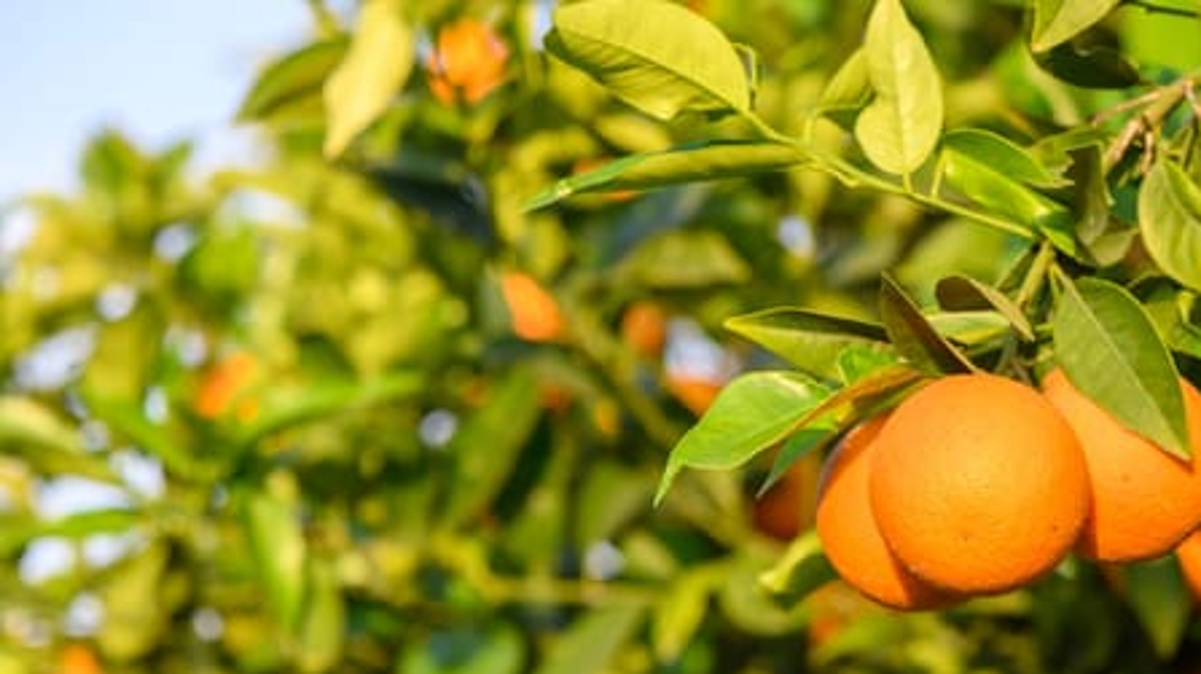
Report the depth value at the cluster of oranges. The cluster of oranges lies at roughly 101.0 cm from the camera.
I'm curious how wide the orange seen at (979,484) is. To fit around the orange seen at (979,484), the fingers should spread 7.0 cm.
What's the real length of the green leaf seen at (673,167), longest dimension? The longest visible dimension of the green leaf seen at (673,167) is 9.4 cm.
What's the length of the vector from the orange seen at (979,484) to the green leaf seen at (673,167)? The distance separating the orange seen at (979,484) and the green leaf seen at (673,167) is roughly 16.8 cm.
